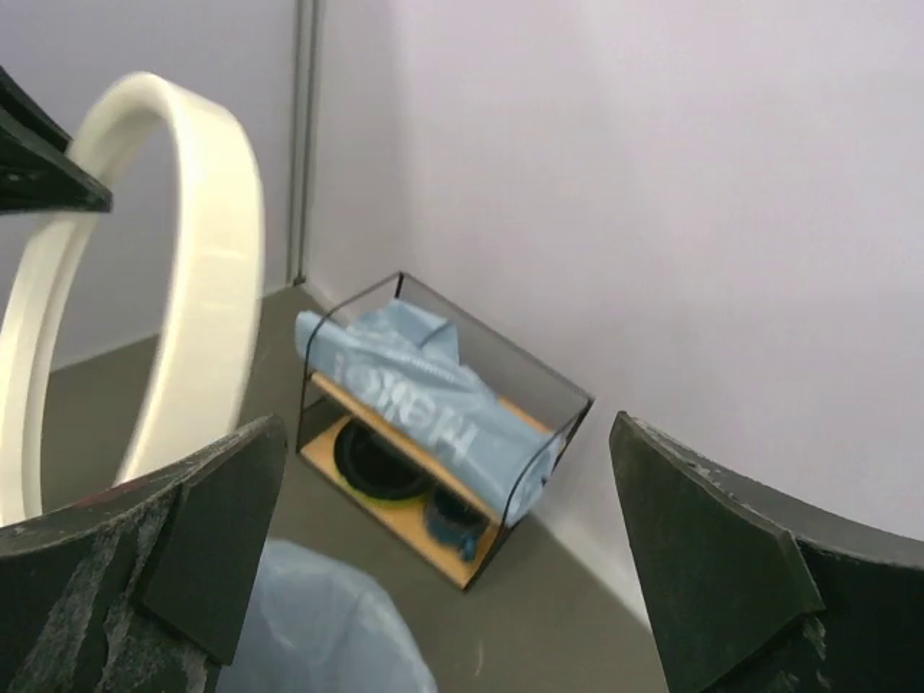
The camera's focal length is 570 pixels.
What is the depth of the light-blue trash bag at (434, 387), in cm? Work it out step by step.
Real size: about 29.7 cm
Endpoints: (353, 322), (547, 477)
Size in the image = sqrt((547 - 353)^2 + (477 - 322)^2) = 248 px
Depth = focal length * real size / size in the image = 570 * 29.7 / 248 = 68.3 cm
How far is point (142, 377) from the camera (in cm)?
82.0
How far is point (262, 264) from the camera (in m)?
0.21
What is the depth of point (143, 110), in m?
0.28
